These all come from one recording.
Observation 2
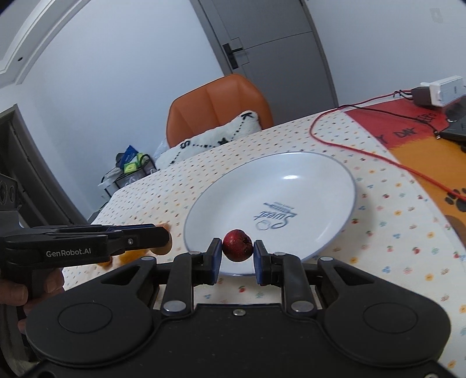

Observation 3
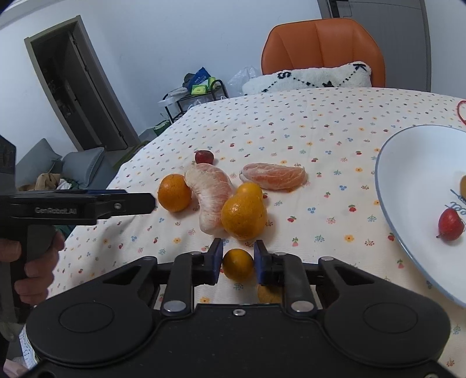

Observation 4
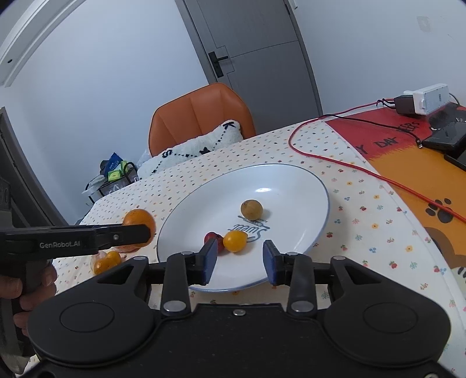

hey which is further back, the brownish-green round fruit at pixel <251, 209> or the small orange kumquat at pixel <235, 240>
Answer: brownish-green round fruit
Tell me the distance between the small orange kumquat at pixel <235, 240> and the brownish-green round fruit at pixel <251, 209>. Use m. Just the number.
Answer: 0.051
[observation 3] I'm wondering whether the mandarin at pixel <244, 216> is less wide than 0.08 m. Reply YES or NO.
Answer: YES
